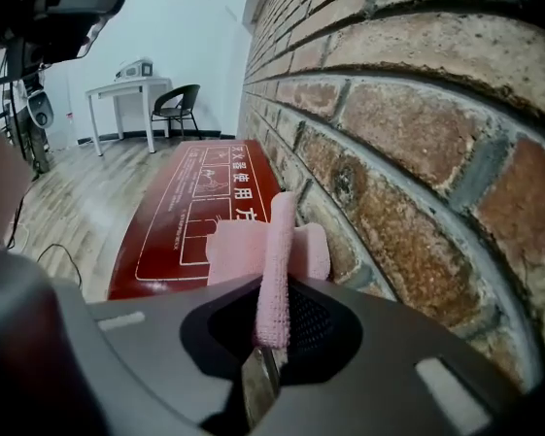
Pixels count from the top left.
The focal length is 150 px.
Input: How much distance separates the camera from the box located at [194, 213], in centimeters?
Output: Approximately 15.1 centimeters.
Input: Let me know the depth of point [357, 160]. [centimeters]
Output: The depth is 10.3 centimeters.
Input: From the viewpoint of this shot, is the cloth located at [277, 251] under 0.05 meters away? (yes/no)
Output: No
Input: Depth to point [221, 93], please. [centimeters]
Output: About 137.0 centimeters.
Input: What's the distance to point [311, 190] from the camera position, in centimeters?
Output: Maybe 17.1 centimeters.
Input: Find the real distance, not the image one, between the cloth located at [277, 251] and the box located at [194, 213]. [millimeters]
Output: Close to 106 millimeters.
